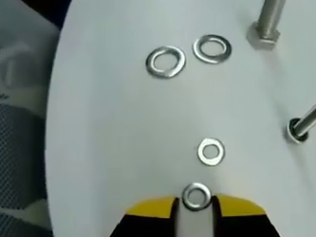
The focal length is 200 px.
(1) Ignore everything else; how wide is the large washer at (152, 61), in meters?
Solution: Roughly 0.04 m.
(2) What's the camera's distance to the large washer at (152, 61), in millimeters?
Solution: It's roughly 177 mm from the lens.
